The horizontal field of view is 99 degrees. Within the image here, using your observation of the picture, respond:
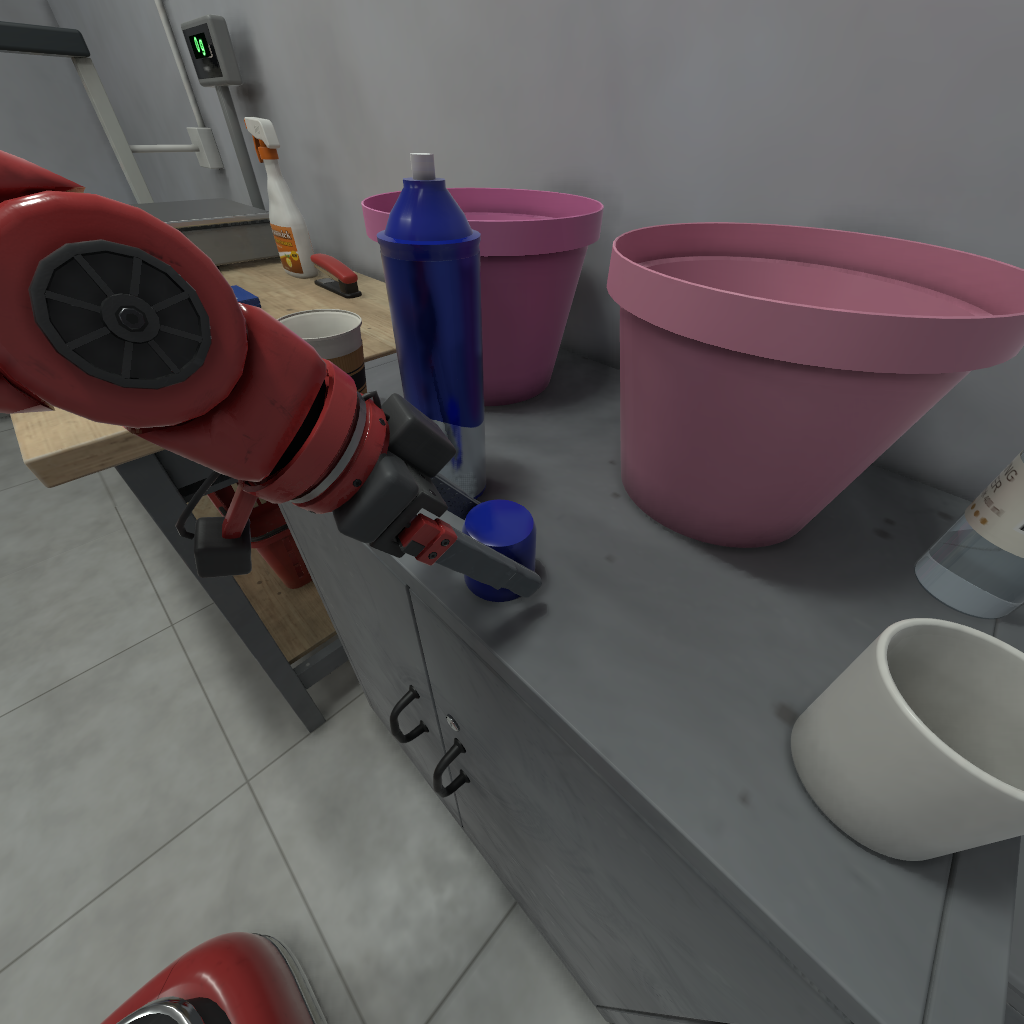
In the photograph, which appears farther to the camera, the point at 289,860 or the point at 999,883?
the point at 289,860

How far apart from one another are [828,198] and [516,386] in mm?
345

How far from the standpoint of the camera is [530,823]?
1.475 feet

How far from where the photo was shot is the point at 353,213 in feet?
3.068

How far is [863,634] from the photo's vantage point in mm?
310

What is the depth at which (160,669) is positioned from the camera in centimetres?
122.4

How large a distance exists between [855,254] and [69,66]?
3.130 metres

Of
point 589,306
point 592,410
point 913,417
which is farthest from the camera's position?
point 589,306

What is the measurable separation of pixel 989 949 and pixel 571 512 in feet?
1.071

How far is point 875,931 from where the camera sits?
0.195m

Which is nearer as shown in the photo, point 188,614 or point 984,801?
point 984,801

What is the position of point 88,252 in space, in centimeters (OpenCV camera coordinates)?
(-11.2, -6.8, 11.4)

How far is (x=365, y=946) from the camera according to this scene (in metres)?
0.821

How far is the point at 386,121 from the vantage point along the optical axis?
0.744 metres

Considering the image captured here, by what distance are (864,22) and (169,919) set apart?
1596mm

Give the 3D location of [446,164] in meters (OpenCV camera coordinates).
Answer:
(-0.106, -0.560, 0.695)

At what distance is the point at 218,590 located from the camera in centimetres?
72.6

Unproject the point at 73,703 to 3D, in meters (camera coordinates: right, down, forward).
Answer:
(-1.168, 0.510, 1.149)

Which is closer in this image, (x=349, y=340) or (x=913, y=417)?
(x=913, y=417)

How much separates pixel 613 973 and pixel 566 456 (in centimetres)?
60.3

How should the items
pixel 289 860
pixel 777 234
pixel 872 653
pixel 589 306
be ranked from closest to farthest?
1. pixel 872 653
2. pixel 777 234
3. pixel 589 306
4. pixel 289 860

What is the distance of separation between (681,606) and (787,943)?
18.0 centimetres

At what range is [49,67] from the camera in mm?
1812
